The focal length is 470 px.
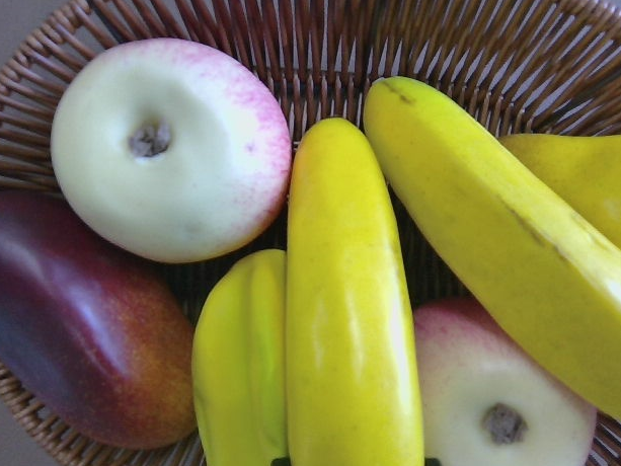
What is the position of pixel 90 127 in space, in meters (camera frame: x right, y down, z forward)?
(-0.068, -0.033, 0.145)

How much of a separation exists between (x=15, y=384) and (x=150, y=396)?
6.7 cm

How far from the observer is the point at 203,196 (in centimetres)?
14.5

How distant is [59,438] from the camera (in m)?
0.195

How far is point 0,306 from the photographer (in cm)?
15.6

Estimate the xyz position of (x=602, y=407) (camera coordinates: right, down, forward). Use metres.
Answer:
(0.089, 0.054, 0.143)

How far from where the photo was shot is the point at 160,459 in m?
0.204

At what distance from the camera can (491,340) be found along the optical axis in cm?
15.8

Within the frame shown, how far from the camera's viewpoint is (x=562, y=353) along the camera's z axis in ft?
0.459

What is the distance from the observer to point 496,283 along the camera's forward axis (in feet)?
0.485

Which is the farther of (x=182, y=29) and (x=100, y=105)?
(x=182, y=29)

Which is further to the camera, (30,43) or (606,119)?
(606,119)

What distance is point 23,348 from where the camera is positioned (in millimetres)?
159

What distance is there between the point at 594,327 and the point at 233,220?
11.2 centimetres

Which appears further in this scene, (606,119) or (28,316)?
(606,119)

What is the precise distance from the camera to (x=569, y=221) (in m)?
0.137

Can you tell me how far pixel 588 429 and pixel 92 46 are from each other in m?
0.226

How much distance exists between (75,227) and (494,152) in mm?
144

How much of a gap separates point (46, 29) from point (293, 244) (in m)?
0.121

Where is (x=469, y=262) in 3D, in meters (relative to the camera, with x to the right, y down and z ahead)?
(0.052, 0.010, 0.154)

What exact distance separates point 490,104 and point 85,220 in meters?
0.174

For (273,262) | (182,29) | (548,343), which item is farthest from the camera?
(182,29)

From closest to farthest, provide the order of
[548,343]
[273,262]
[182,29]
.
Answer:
[548,343] → [273,262] → [182,29]
